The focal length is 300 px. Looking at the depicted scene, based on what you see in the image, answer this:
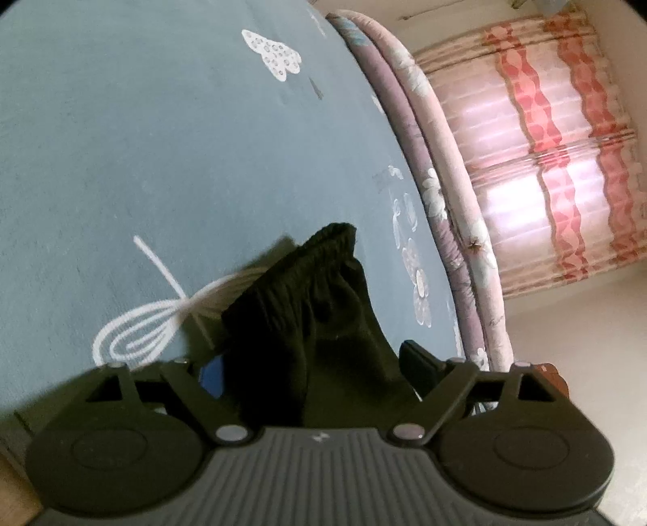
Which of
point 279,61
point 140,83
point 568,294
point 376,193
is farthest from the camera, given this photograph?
point 568,294

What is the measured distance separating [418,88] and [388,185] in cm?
56.9

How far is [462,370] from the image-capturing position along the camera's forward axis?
84mm

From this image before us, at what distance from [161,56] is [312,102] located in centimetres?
21.1

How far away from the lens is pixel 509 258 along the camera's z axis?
2193mm

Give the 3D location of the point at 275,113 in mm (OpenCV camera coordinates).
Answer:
(-38, -134, 225)

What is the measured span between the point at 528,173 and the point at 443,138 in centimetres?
163.3

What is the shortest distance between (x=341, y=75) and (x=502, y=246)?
2246 mm

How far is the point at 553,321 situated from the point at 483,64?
7.236ft

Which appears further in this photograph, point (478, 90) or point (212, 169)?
point (478, 90)

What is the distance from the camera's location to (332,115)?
0.35 meters

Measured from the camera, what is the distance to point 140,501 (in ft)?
0.11

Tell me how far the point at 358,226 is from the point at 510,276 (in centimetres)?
250.1

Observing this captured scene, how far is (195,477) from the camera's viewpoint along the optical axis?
0.147 feet

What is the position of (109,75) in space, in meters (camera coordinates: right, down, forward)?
(-0.101, -0.095, 0.093)

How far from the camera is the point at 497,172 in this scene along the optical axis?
196.3 cm

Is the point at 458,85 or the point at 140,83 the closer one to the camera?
the point at 140,83

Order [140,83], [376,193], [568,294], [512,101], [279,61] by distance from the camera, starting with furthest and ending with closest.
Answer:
[568,294], [512,101], [376,193], [279,61], [140,83]

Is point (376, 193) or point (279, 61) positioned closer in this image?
point (279, 61)

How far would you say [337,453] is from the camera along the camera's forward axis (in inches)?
2.08

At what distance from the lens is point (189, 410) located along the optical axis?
0.217ft

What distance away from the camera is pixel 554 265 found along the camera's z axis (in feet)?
6.67

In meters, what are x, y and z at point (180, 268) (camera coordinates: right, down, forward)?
(-0.061, -0.002, 0.120)
